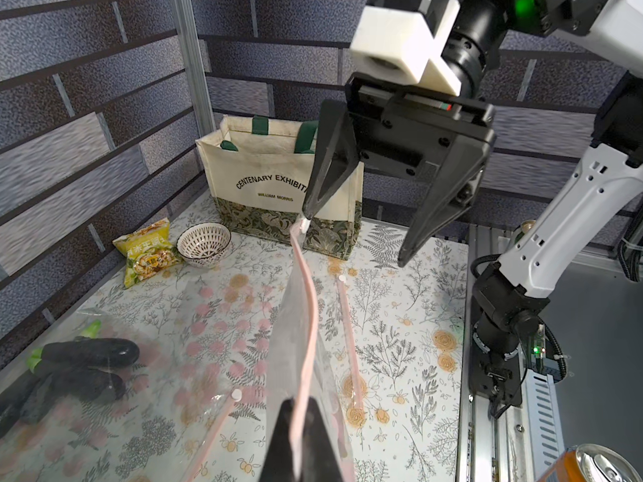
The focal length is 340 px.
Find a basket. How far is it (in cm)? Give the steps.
Position in the image: (204, 245)
Edges: (177, 245), (230, 245)
Size in the image = 230 - 177 = 53 px
Real size ≈ 11.4 cm
Depth = focal length × real size / size in the image = 340 × 11.4 / 53 = 73.1 cm
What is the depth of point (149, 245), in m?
0.725
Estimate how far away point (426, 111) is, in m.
0.217
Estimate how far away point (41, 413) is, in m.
0.506
